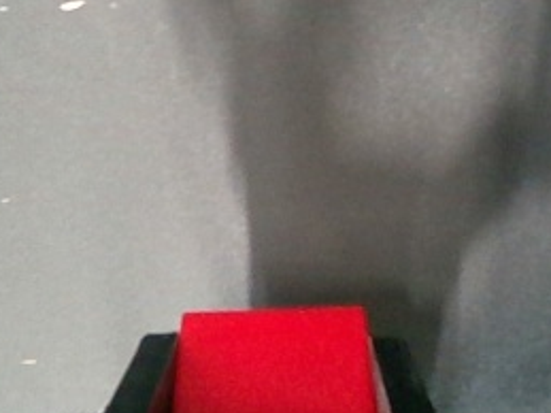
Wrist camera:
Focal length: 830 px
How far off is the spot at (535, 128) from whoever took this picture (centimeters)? About 14.9 cm from the camera.
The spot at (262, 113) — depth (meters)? It's 0.160 m away.
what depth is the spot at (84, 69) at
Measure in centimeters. Close to 16.4 cm.
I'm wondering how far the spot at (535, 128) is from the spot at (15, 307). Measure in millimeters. Close to 137 mm.
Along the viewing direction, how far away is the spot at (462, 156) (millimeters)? 156 mm or so.
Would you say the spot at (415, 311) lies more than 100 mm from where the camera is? yep
